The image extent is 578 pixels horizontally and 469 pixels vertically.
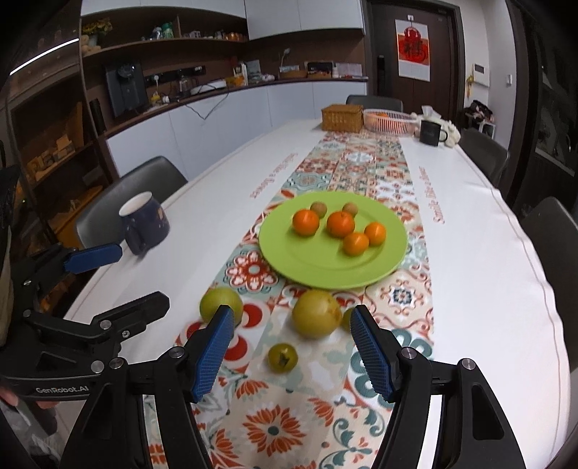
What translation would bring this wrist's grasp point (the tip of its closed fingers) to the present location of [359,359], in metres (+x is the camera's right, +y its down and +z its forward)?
(0.067, 0.075, 0.069)

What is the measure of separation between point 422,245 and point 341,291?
159 millimetres

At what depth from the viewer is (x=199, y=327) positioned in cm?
24.1

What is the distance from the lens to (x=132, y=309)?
0.329 ft

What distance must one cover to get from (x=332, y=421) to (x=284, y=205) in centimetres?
32.4

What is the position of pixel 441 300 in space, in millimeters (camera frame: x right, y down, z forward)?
(189, 66, 230)

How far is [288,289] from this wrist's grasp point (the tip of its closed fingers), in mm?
145

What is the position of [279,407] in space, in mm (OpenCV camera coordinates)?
(-12, 149, 170)

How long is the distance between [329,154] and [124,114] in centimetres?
129.8

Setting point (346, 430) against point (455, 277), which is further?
point (455, 277)

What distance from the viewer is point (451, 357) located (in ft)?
0.575

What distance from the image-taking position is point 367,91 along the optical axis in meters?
1.442

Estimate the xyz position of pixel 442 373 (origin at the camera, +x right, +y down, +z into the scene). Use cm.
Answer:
(6.1, 5.1, 6.4)

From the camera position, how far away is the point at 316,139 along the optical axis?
0.745 meters

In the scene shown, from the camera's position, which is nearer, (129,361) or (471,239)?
(129,361)

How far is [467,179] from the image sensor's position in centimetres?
47.2

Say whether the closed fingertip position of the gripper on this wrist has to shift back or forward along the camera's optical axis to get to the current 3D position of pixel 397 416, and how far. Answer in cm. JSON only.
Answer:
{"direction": "back", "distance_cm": 8.2}

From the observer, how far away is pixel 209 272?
12.12 inches

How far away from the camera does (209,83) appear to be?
105.8 centimetres

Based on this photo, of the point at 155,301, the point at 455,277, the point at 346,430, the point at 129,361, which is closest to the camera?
the point at 155,301

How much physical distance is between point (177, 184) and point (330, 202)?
458 millimetres

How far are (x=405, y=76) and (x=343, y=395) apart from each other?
8.137 ft

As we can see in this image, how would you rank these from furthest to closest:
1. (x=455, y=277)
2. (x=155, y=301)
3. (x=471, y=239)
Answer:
1. (x=471, y=239)
2. (x=455, y=277)
3. (x=155, y=301)

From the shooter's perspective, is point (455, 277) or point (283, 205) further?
point (283, 205)

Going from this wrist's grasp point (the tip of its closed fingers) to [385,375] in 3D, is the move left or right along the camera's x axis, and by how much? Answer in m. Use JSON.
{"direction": "right", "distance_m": 0.034}

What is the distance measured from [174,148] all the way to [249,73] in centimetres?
155.1

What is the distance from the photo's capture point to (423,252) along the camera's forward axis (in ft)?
0.965
